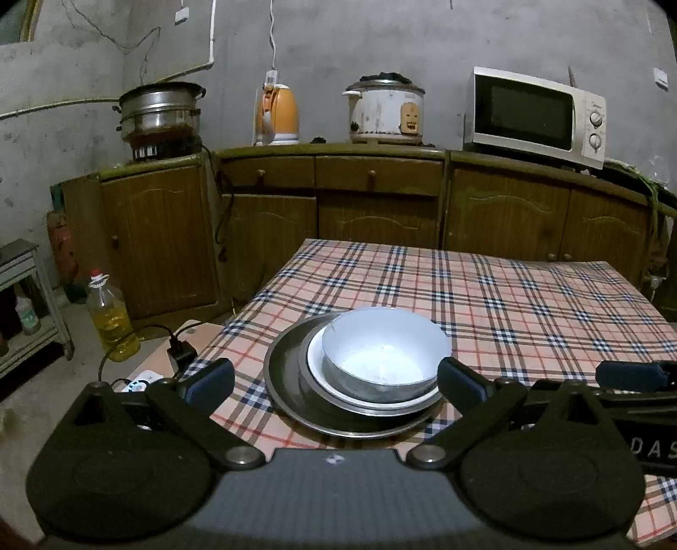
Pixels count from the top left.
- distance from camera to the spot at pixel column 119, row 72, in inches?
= 51.5
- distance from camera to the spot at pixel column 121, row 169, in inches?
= 32.3
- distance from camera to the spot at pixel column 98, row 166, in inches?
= 57.0
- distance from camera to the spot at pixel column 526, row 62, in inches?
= 34.7
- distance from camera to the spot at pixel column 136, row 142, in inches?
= 34.1
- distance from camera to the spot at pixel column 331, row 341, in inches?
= 12.5
